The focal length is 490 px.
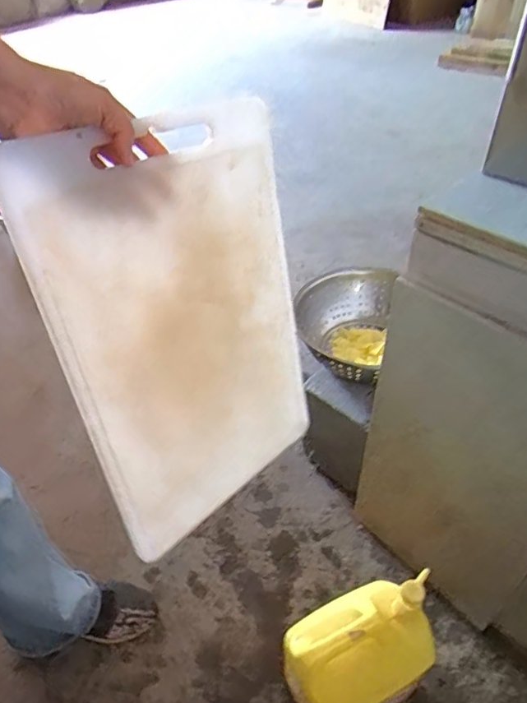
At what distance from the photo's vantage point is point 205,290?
55.3cm

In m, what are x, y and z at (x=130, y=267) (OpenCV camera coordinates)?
(-0.130, -0.082, 0.476)

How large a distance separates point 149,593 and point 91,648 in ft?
0.422

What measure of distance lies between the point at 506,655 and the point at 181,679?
1.785ft

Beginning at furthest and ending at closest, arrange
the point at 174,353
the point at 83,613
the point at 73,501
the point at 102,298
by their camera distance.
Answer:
the point at 73,501
the point at 83,613
the point at 174,353
the point at 102,298

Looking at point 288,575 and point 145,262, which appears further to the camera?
point 288,575

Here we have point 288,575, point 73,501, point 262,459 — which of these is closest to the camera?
point 262,459

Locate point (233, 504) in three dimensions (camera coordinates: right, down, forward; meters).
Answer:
(-0.065, 0.324, 1.029)

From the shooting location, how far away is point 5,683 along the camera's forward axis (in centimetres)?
81.9

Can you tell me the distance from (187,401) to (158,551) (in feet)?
0.592

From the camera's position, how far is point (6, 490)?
2.148 feet

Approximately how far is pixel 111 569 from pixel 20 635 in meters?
0.192

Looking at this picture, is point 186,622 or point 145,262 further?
point 186,622

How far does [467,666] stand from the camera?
0.805 meters

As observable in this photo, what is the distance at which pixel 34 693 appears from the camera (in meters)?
0.807

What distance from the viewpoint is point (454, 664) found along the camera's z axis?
80.7 centimetres

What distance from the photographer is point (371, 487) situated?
893 millimetres

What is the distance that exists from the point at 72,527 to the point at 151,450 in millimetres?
644

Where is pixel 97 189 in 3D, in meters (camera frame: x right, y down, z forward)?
(-0.151, -0.147, 0.445)

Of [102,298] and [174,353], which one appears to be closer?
[102,298]

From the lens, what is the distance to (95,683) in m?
0.811

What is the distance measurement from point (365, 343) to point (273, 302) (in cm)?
42.5

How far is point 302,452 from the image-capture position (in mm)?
1098
